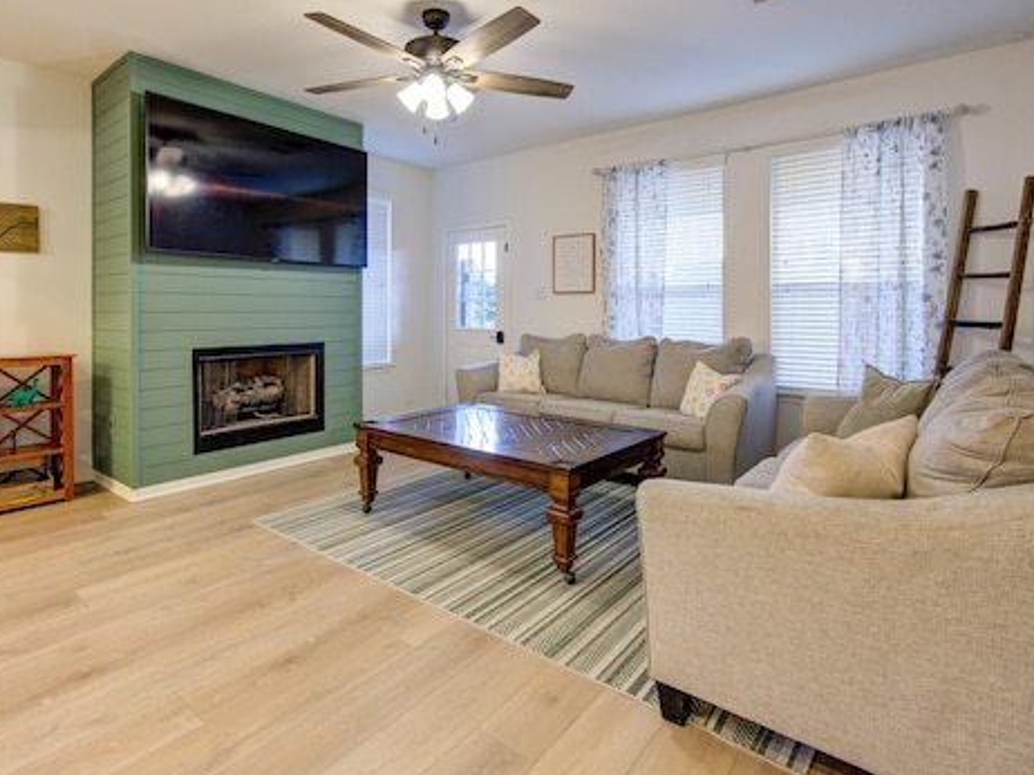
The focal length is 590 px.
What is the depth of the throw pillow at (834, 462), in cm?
155.8
